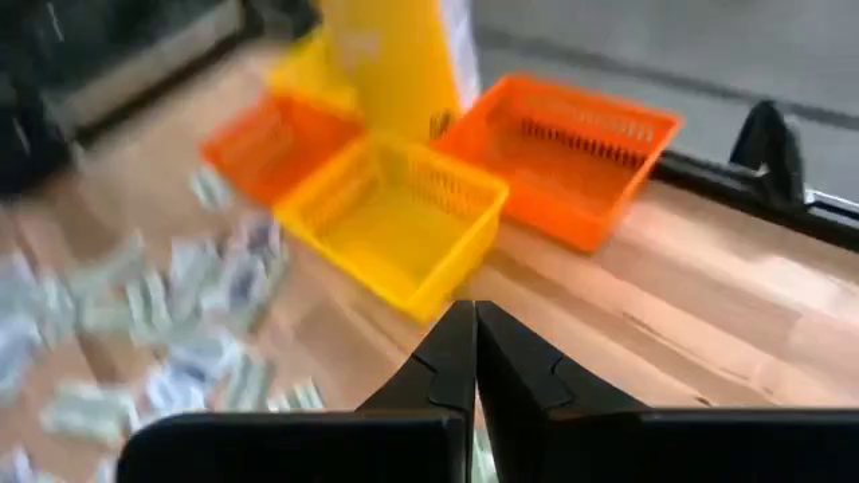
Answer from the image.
To center the orange basket located at (573, 142) on the tool axis, the gripper moves 107 millimeters to the right and 4 millimeters up.
Looking through the camera, the orange basket located at (573, 142) is about 374 millimeters away.
